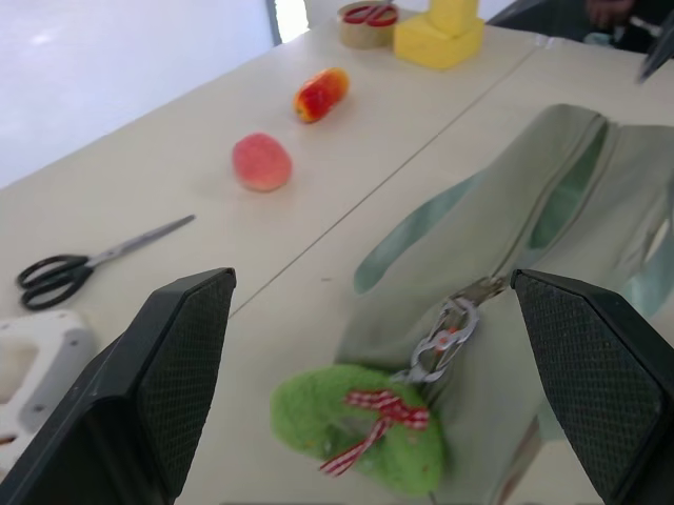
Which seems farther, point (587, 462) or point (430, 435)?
point (430, 435)

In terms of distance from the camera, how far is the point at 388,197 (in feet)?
1.446

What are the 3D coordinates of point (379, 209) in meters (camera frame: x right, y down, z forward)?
(0.043, -0.044, 0.429)

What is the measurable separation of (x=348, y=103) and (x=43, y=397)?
481mm

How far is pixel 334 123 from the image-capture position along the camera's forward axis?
548 mm

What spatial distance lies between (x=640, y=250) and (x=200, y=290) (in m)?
0.201

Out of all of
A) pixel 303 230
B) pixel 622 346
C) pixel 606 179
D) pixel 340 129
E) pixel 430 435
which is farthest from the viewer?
pixel 340 129

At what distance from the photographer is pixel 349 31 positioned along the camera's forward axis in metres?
0.687

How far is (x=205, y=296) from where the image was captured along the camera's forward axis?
0.272ft

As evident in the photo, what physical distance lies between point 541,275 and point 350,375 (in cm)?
8.9

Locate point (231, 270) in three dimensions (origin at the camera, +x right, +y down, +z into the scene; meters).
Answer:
(-0.025, 0.004, 0.100)

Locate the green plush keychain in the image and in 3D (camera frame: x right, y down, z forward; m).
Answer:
(363, 424), at (0.010, 0.065, 0.157)

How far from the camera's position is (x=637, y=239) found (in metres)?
0.193

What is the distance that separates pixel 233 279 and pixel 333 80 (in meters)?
0.510

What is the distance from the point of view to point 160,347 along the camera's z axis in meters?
0.064

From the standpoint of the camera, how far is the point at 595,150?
0.228m

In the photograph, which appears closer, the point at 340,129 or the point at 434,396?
the point at 434,396

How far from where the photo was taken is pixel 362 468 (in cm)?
17.3
